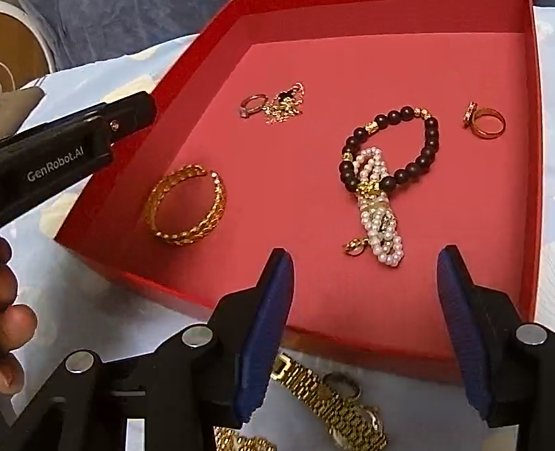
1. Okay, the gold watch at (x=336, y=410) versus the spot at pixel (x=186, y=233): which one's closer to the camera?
The gold watch at (x=336, y=410)
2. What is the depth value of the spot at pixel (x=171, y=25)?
Roughly 35 inches
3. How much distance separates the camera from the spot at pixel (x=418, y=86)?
Roughly 9 inches
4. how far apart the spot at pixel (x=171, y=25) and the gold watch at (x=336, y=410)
Roughly 37 inches
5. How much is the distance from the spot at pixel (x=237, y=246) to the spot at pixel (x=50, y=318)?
Roughly 6 inches
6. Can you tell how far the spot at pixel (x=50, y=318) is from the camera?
Roughly 10 inches
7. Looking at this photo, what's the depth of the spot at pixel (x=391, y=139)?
Roughly 9 inches
